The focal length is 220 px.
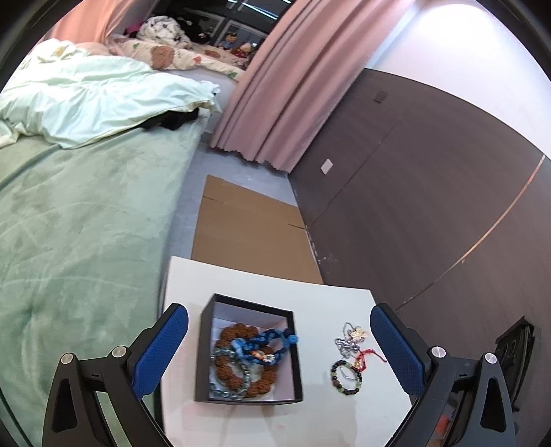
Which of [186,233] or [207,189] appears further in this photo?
[207,189]

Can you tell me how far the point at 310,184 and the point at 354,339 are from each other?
4.201 feet

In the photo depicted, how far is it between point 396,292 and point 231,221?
837 millimetres

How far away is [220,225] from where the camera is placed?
1.045 m

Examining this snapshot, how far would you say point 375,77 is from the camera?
1.170 m

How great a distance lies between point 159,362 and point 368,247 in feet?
3.235

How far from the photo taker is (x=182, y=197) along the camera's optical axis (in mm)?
1045

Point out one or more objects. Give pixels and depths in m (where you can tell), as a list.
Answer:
- gold pendant [353, 337]: 0.346 m
- white table [276, 421]: 0.183 m
- dark bead bracelet [345, 377]
- pale blue bead strand [224, 394]
- green blanket [80, 225]
- brown bead bracelet [228, 331]

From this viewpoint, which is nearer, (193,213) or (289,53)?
(193,213)

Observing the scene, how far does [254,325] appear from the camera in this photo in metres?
0.263

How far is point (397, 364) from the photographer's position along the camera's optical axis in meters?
0.067

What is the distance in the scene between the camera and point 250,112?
4.516ft

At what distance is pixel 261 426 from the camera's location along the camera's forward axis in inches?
6.70

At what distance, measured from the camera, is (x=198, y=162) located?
1354 mm

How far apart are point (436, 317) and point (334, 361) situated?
0.530 metres

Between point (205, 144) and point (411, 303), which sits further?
point (205, 144)

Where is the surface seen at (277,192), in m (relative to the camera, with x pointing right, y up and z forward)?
(0.015, 0.224, 1.588)

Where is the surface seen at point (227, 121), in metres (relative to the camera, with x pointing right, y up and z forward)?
(-0.335, 0.723, 1.397)
